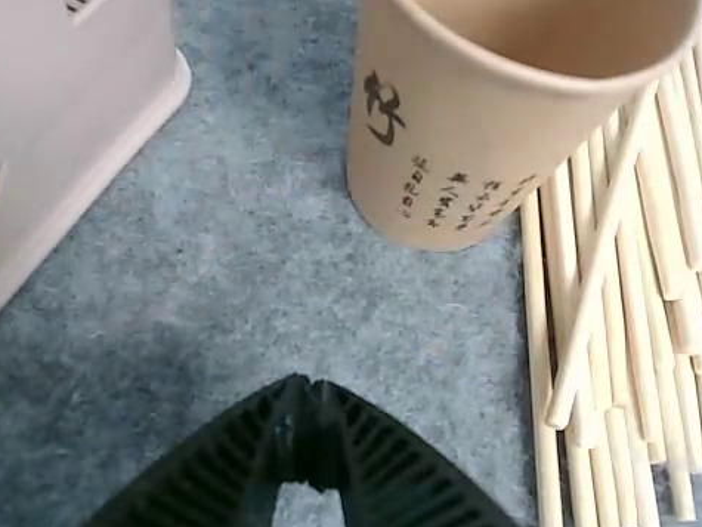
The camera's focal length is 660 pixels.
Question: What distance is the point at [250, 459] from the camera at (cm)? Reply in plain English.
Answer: The camera is separated from the point at [250, 459] by 10.4 cm.

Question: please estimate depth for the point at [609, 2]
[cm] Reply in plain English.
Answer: Measured from the camera, the point at [609, 2] is 15.7 cm away.

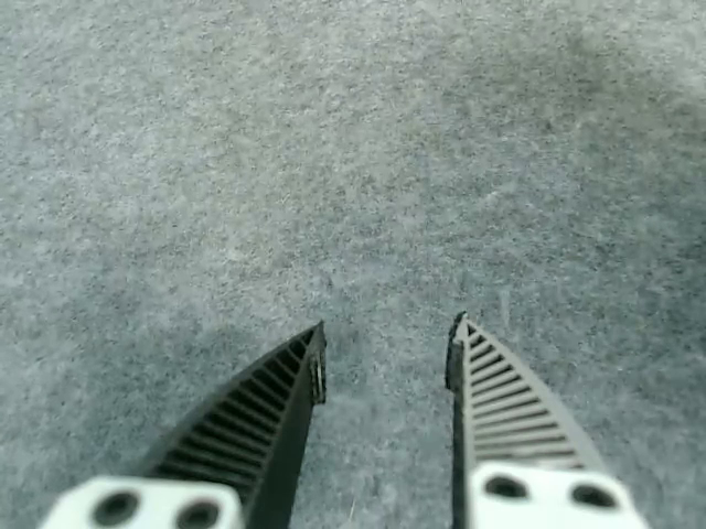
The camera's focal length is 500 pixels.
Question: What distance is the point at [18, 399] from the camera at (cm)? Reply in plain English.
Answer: The camera is separated from the point at [18, 399] by 19.2 cm.

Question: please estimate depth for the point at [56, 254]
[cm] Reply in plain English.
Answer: Measured from the camera, the point at [56, 254] is 22.5 cm away.

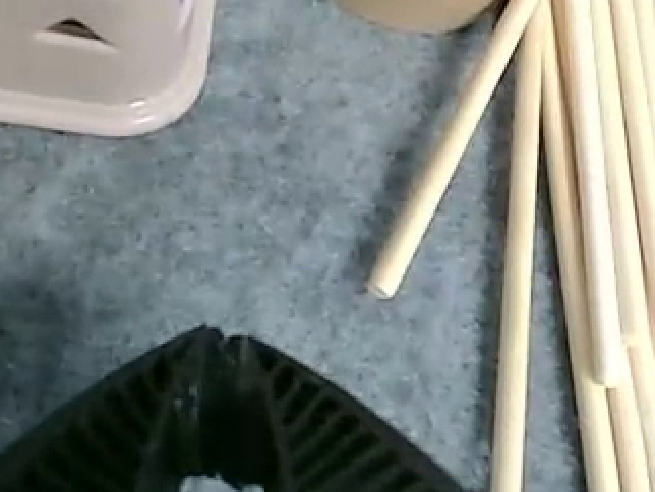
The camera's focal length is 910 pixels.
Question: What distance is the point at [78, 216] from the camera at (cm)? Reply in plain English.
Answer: The camera is separated from the point at [78, 216] by 17.4 cm.

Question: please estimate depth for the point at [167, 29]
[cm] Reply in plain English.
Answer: Measured from the camera, the point at [167, 29] is 16.0 cm away.

